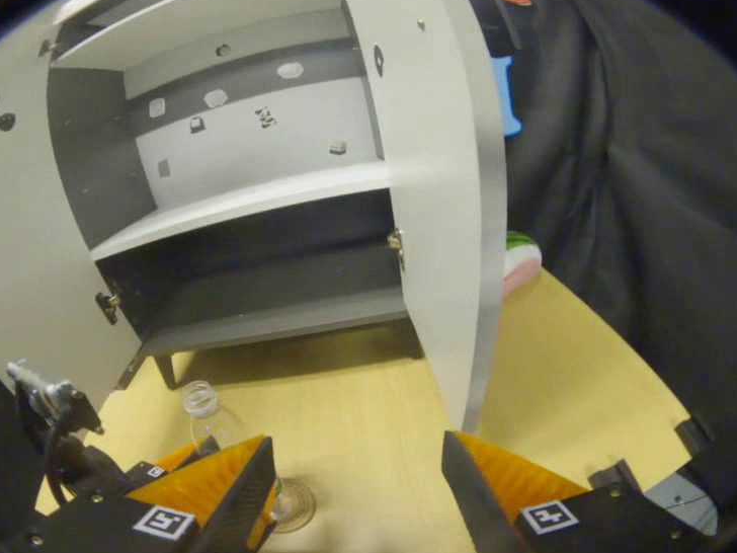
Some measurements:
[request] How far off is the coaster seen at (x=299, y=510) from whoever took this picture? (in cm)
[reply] That's 29.5 centimeters.
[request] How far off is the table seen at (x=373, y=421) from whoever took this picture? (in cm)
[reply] That's 44.1 centimeters.
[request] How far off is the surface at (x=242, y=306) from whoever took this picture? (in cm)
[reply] That's 56.5 centimeters.
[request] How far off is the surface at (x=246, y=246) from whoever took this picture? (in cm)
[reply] That's 67.9 centimeters.
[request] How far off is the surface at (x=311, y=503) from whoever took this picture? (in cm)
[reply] That's 31.6 centimeters.
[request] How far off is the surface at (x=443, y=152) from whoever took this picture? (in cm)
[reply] That's 18.4 centimeters.
